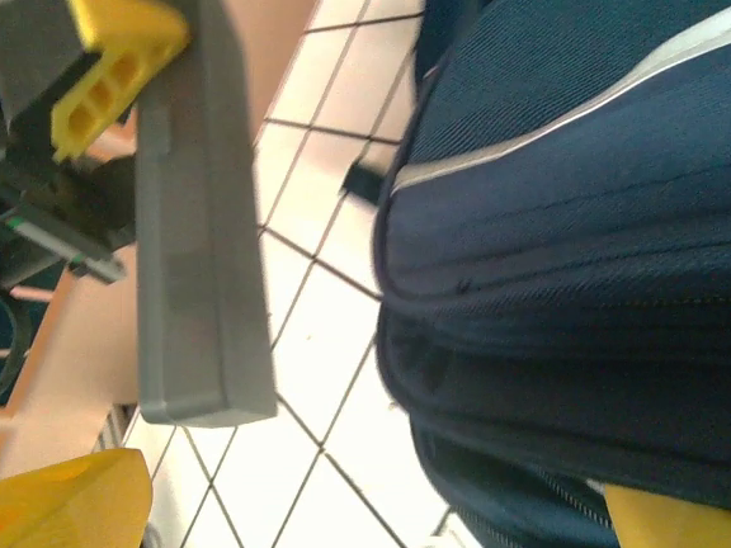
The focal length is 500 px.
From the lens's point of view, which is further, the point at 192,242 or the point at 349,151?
the point at 349,151

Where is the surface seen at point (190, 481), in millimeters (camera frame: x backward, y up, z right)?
(-424, -179, -150)

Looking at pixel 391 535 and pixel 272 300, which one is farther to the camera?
pixel 272 300

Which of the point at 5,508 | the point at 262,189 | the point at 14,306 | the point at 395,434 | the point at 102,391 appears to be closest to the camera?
the point at 5,508

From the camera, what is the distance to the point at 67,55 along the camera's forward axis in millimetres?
163

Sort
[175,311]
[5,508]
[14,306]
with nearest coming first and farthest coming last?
[5,508] → [175,311] → [14,306]

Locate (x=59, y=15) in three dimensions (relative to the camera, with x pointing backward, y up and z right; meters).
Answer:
(-0.170, 0.087, -0.104)

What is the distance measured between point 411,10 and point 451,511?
35.3 centimetres

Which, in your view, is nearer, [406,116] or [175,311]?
[175,311]

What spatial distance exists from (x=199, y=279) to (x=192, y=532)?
1.083 feet

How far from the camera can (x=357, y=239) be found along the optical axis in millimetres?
353

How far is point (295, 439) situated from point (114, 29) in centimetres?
25.8

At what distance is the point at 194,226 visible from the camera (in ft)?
0.540

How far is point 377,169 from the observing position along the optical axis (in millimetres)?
360

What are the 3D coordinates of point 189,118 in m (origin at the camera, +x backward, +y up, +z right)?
(-0.179, 0.055, -0.063)

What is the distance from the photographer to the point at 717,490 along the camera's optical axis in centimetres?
6.8

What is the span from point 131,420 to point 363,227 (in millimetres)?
421

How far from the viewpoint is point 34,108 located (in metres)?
0.159

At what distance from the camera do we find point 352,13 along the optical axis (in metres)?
0.465

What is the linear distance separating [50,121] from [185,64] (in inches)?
2.02

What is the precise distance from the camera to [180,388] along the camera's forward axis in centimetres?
14.7

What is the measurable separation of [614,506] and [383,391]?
20.4cm

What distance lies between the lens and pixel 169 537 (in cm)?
42.3
